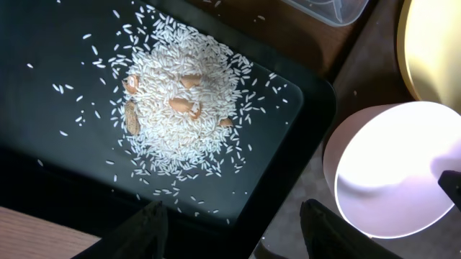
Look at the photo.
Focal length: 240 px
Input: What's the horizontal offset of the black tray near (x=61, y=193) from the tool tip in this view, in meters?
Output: left 0.144 m
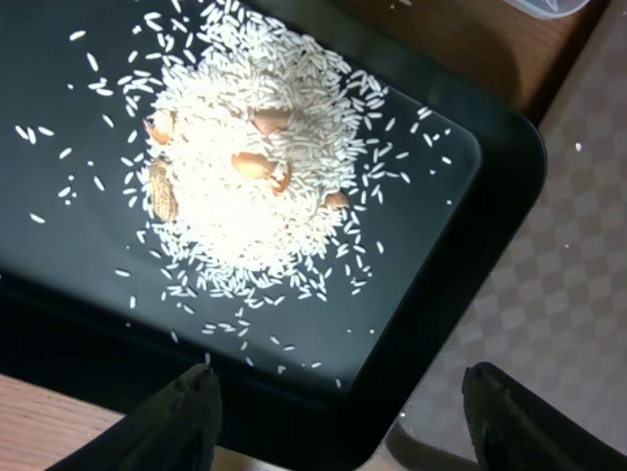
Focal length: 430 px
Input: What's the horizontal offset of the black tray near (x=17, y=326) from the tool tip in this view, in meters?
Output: left 0.145 m
